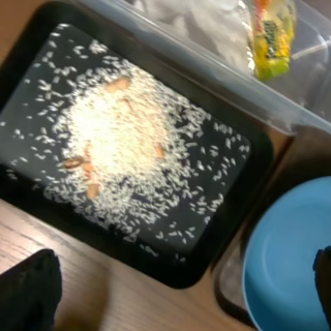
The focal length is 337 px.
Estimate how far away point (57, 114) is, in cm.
34.4
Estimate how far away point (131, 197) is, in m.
0.364
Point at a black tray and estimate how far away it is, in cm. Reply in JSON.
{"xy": [193, 265], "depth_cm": 37.7}
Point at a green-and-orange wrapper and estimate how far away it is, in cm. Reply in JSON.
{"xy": [267, 12], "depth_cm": 32.7}
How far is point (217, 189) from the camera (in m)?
0.382
